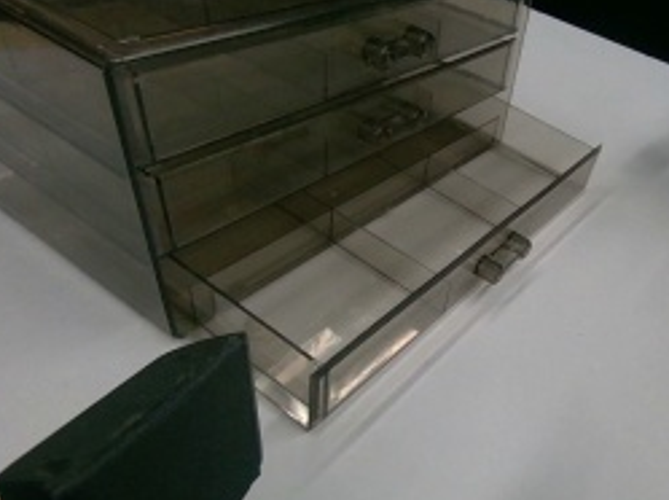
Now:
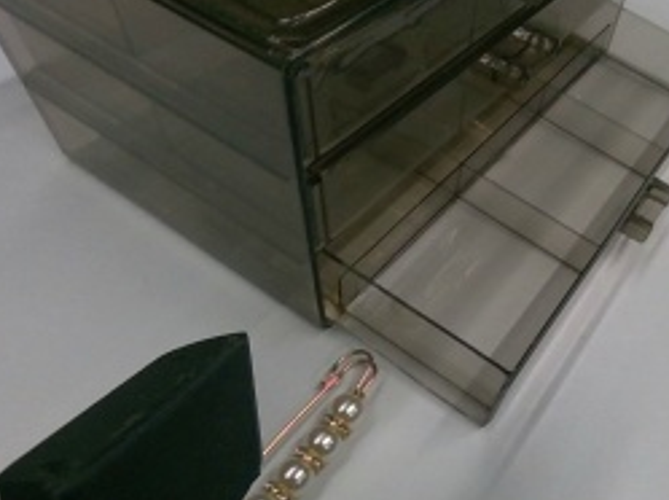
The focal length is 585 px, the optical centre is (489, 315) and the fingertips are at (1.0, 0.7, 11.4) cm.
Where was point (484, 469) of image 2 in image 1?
[304, 468]
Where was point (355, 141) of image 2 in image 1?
[198, 155]
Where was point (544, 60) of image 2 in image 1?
[408, 125]
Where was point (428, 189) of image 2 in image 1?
[293, 225]
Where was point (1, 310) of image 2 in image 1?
out of view
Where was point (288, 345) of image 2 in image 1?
[139, 351]
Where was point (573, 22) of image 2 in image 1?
[455, 108]
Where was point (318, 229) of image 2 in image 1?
[159, 231]
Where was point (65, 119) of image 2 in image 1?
out of view
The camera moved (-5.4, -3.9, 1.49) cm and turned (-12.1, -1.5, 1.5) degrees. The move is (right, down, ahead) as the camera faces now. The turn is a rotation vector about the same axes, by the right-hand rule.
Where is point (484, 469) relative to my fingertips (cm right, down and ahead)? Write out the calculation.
In image 1: (304, 468)
Lens distortion: small
Corrected for the turn = (304, 468) rotated by (12.1, 1.5, -1.5) degrees = (329, 345)
Disparity in x = 329 - 484 = -155 px
Pixels from centre = 329 - 489 = -160 px
Depth = (focal length * move right - pixels from centre * move ahead) / disparity = (585 * (-5.4) - (-160) * 1.49) / (-155) = (-3159 - (-238.4)) / (-155) = -2920.6 / (-155) = 18.8 cm
Right of the camera = (x - centre x) * depth / focal length = (484 - 489) * 18.8 / 585 = -0.2 cm
Down from the camera = (y - centre y) * depth / focal length = (469 - 315) * 18.8 / 585 = 4.9 cm
From the fingertips = (right, down, depth) - fingertips = (-0.2, 4.9, 18.8) - (1.0, 0.7, 11.4) = (-1.2, 4.2, 7.4) cm
Between the fingers? no
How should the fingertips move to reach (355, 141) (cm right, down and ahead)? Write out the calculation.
In image 1: (198, 155)
Lens distortion: small
Corrected for the turn = (198, 155) rotated by (12.1, 1.5, -1.5) degrees = (187, 23)
Disparity in x = 187 - 355 = -168 px
Pixels from centre = 187 - 489 = -302 px
Depth = (focal length * move right - pixels from centre * move ahead) / disparity = (585 * (-5.4) - (-302) * 1.49) / (-168) = (-3159 - (-449.98)) / (-168) = -2709.02 / (-168) = 16.1 cm
Right of the camera = (x - centre x) * depth / focal length = (355 - 489) * 16.1 / 585 = -3.7 cm
Down from the camera = (y - centre y) * depth / focal length = (141 - 315) * 16.1 / 585 = -4.8 cm
From the fingertips = (right, down, depth) - fingertips = (-3.7, -4.8, 16.1) - (1.0, 0.7, 11.4) = (-4.7, -5.5, 4.7) cm
Between the fingers? no
